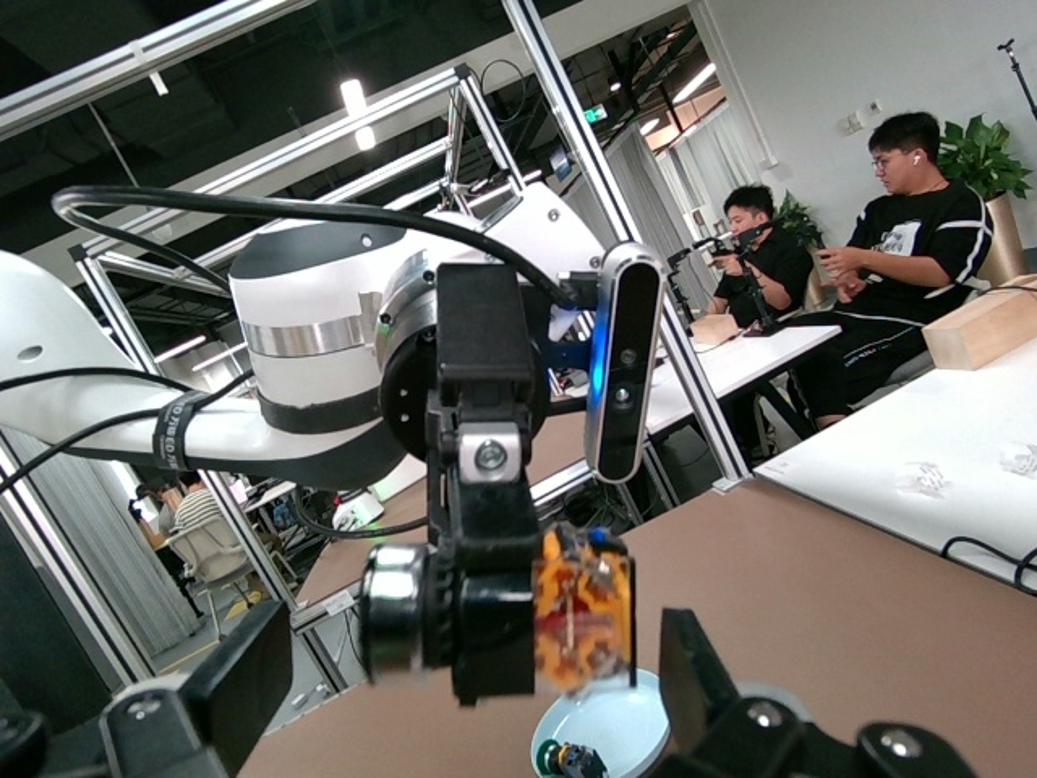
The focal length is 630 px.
How wide is the switch where the fingers would close on it?
Edge to edge, the switch spans 2.9 cm.

Estimate the physical length of the switch from the picture.
In real life, the switch is about 4.7 cm long.

Where along the depth axis is the switch, counting from the camera?
From the viewpoint of this photo, the switch is 18.6 cm away.

